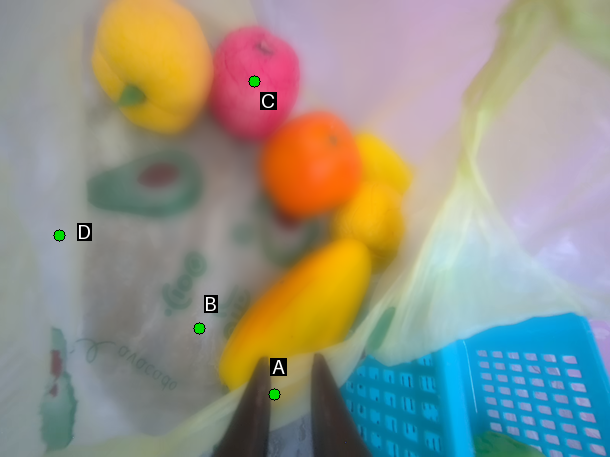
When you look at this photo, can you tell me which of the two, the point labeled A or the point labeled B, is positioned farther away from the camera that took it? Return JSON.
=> {"estimate": "point labeled B"}
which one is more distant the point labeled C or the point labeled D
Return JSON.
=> {"estimate": "point labeled C"}
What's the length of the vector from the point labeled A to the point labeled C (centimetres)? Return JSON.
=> {"estimate_cm": 16.8}
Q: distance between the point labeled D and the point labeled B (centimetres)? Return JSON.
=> {"estimate_cm": 8.7}
